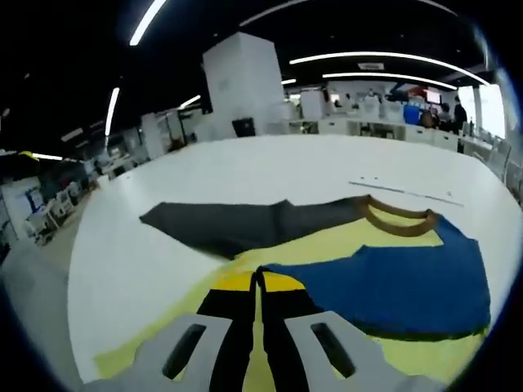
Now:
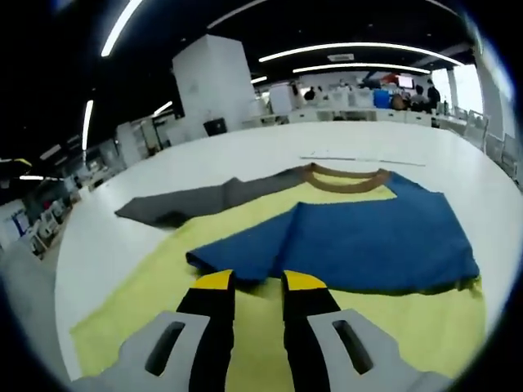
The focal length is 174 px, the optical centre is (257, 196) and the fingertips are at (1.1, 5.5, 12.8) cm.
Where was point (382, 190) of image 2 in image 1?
[431, 235]
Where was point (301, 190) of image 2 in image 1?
[361, 228]
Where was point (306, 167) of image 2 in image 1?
[361, 198]
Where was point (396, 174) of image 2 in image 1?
[443, 217]
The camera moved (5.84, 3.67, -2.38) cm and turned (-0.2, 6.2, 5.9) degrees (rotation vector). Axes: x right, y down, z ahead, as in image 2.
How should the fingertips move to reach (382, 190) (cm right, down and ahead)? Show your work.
In image 1: (431, 235)
Lens distortion: too large to triangulate
Depth ≈ 18.7 cm
Right of the camera ≈ 16.4 cm
Down from the camera ≈ -0.8 cm
Offset = (right, down, depth) - fingertips = (16.4, -0.8, 18.7) - (1.1, 5.5, 12.8) = (15.3, -6.3, 5.9) cm
Between the fingers? no
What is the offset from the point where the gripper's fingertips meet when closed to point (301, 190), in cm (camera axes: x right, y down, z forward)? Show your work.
In image 1: (361, 228)
Lens distortion: too large to triangulate
Depth ≈ 24.1 cm
Right of the camera = (x - centre x) × depth / focal length = (301 - 257) × 24.1 / 174 = 6.1 cm
Down from the camera = (y - centre y) × depth / focal length = (190 - 196) × 24.1 / 174 = -0.8 cm
Offset = (right, down, depth) - fingertips = (6.1, -0.8, 24.1) - (1.1, 5.5, 12.8) = (5.0, -6.3, 11.3) cm
Between the fingers? no
